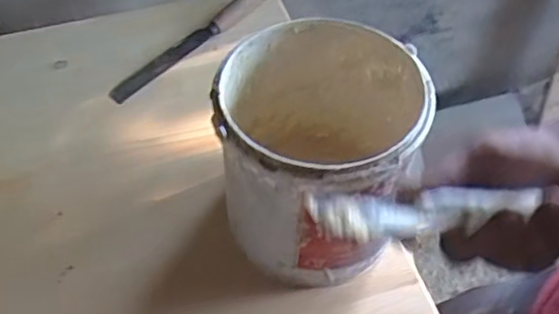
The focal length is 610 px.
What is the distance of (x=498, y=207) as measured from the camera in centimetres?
35.7

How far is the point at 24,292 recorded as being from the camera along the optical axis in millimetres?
599

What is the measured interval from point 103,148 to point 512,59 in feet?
4.46

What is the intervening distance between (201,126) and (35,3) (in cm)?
51.0

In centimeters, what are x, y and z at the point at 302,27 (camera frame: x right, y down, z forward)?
(2.2, -12.2, 57.4)

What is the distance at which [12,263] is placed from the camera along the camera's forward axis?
62.0cm

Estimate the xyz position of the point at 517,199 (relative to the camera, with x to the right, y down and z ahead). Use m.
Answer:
(0.132, 0.023, 0.359)

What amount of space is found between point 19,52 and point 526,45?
139.8 cm

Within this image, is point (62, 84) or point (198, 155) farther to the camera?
point (62, 84)

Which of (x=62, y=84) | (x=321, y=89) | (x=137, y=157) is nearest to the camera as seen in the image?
(x=321, y=89)

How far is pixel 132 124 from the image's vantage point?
2.424 ft

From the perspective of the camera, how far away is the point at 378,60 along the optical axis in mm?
581

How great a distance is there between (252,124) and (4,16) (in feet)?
2.06

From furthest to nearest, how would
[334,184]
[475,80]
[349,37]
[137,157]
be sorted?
[475,80] > [137,157] > [349,37] > [334,184]

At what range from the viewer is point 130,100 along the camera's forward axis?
0.76 metres

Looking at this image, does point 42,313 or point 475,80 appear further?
point 475,80

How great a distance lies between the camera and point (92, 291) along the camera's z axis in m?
0.60

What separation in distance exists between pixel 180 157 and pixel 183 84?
0.12 m

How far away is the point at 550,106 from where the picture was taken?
165.9 centimetres

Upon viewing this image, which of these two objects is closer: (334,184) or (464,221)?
(464,221)

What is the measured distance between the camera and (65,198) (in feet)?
2.19

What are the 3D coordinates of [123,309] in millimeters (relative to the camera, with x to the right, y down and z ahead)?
(-149, 145, 581)

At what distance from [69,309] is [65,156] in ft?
0.66
